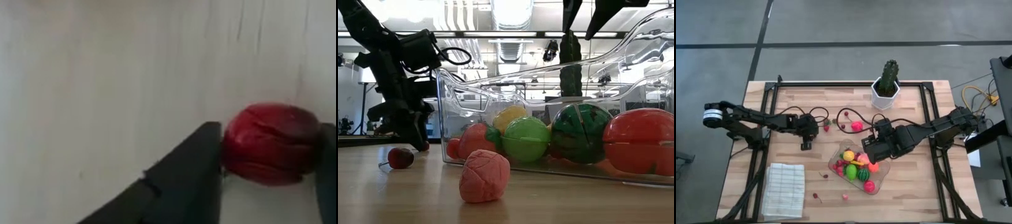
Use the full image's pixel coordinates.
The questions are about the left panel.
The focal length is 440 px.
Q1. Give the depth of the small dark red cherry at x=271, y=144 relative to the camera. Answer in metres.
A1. 0.095

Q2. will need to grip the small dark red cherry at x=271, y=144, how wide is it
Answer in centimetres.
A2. 2.1

